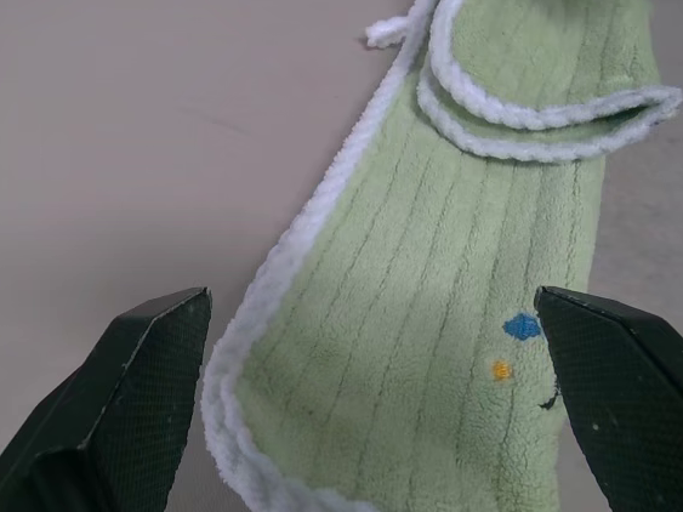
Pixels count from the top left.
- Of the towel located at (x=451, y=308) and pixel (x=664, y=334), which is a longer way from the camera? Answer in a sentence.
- The towel located at (x=451, y=308) sits farther back.
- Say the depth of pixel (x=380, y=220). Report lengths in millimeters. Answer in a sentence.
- It's about 190 mm away.
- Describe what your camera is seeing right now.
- A light green fabric with fluffy white edging and a few small coloured marks lies on a plain greyish surface, partly folded over at the top, with my two dark gripper fingers at either side.
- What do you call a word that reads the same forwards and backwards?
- A palindrome
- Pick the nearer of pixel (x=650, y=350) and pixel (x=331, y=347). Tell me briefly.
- Closer: pixel (x=650, y=350)
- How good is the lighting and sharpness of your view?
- The lighting is soft and rather dim, and the image looks slightly soft but clear enough to make out the fabric.
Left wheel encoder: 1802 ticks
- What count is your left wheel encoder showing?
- 1802 ticks
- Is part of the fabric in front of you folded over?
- Yes, near the top.
